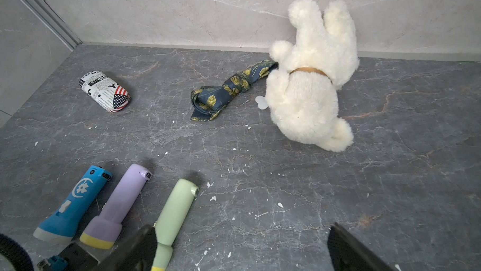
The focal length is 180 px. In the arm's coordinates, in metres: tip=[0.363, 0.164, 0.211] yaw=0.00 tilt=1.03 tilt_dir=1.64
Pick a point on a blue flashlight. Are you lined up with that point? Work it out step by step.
Blue flashlight: pixel (55, 230)
Where the gripper would land if lowered vertically: (260, 245)
Gap right in the image ≈ -0.309 m
Gap up in the image ≈ 0.015 m
Image right, in the arm's axes = (cos(yaw), sin(yaw)) = (cos(0.00), sin(0.00)) = (1.000, 0.000)
Image up, in the arm's axes = (-sin(yaw), cos(yaw)) = (0.000, 1.000)
Move = gap right × image right + gap up × image up = -0.309 × (1.000, 0.000) + 0.015 × (0.000, 1.000) = (-0.309, 0.015) m
Goal = tip + move = (0.363, 0.164) + (-0.309, 0.015) = (0.054, 0.179) m
Length of the move = √((-0.309)² + 0.015²) = 0.309 m
Lined up (within 0.02 m)? 0.309 ≥ 0.02, so no
